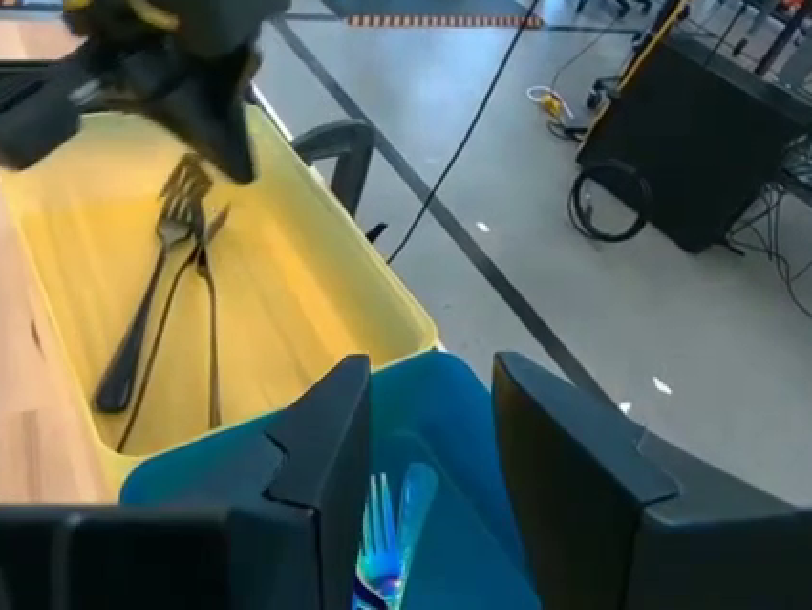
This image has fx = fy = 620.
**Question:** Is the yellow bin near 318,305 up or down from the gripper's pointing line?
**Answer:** down

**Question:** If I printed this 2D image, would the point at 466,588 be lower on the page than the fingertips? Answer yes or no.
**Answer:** yes

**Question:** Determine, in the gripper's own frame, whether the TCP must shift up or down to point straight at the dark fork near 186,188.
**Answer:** down

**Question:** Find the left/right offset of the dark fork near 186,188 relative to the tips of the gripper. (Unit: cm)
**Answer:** left 15.9 cm

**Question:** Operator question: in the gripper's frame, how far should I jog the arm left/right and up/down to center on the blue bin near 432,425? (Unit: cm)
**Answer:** right 2.1 cm and down 16.3 cm

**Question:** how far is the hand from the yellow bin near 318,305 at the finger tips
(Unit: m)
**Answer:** 0.323 m

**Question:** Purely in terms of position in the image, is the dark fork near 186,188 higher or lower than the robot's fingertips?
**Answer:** higher

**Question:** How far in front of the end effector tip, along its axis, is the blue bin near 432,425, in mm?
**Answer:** 219 mm

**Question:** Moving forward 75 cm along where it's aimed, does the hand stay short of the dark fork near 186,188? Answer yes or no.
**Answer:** no

